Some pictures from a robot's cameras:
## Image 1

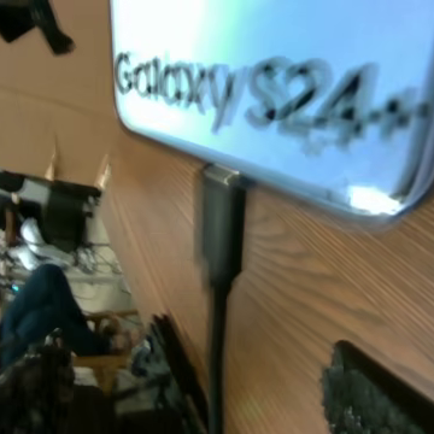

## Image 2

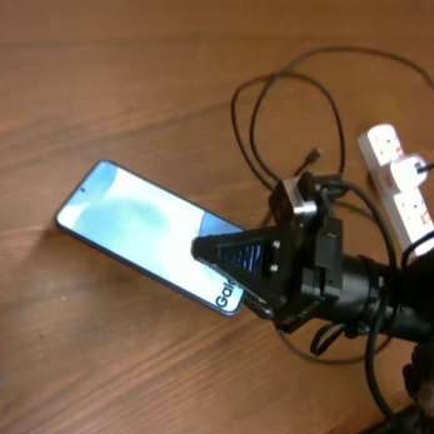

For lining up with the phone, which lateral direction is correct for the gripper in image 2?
left
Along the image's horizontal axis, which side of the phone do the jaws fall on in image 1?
left
